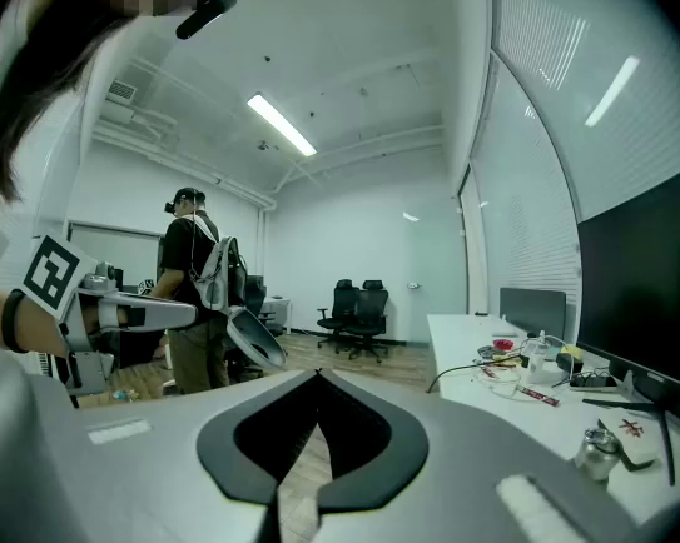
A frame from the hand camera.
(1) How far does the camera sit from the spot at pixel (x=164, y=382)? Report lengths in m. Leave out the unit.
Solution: 1.35
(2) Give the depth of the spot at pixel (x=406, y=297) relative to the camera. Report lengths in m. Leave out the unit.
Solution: 2.79
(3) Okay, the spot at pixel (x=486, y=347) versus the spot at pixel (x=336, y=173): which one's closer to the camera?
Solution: spot at pixel (x=486, y=347)
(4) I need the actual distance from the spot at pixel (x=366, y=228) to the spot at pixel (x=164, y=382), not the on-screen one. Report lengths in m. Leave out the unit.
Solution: 3.46
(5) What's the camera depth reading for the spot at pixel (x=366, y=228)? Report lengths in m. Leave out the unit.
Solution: 3.08
